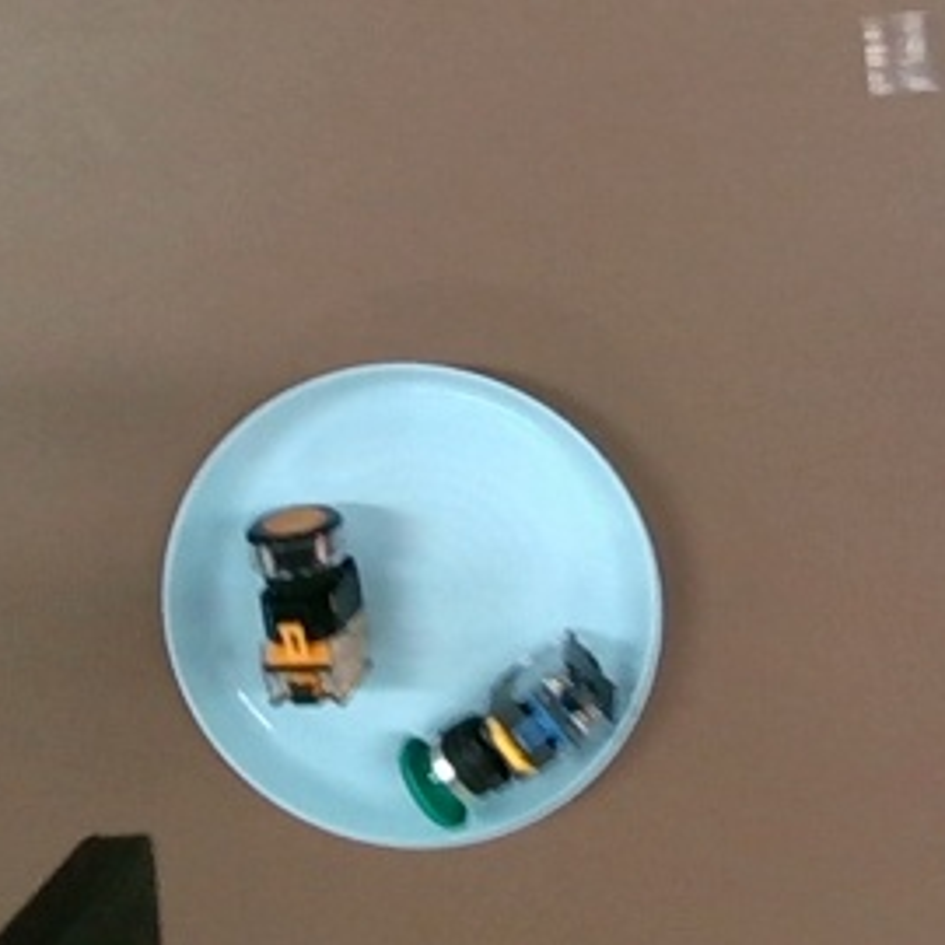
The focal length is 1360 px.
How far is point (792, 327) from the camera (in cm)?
49.9
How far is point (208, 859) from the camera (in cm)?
53.4
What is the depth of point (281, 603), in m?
0.486
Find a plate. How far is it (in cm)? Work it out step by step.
Location: (495, 540)
Endpoints: (166, 607), (659, 607)
Apparent size = 659 - 166 = 493 px
Actual size ≈ 18.2 cm
Depth = focal length × actual size / apparent size = 1360 × 18.2 / 493 = 50.2 cm
